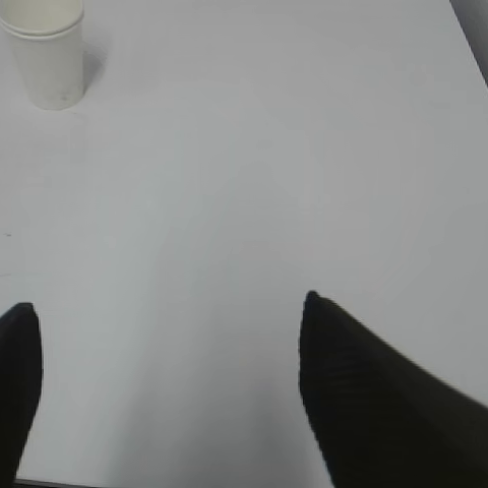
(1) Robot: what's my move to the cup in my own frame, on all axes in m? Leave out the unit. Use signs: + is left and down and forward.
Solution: (0.10, -0.01, 0.35)
